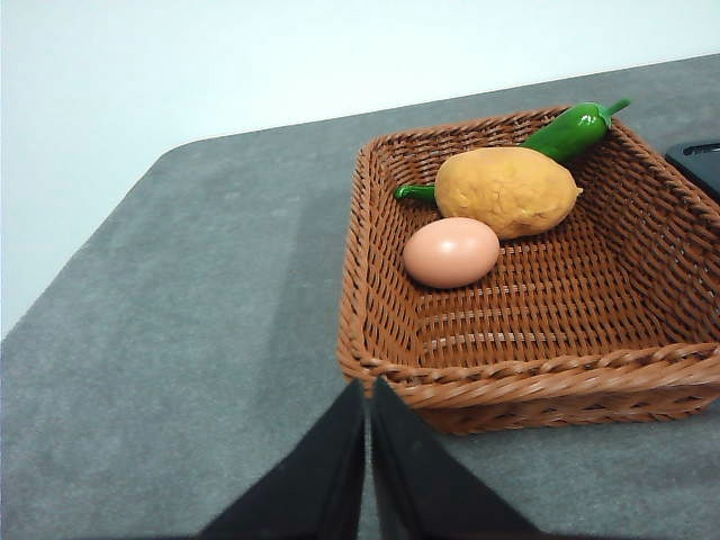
(1) What's the grasp width for the pale egg at (x=450, y=251), in metres? Roughly is fine.
Solution: 0.06m.
(2) Which is nearer to us in this shot, the wicker basket at (x=506, y=377) or the green pepper at (x=574, y=128)?
Solution: The wicker basket.
(3) What's the camera's distance to the orange-yellow round fruit at (x=506, y=191), in metres? Roughly is fine.
Solution: 0.32m.
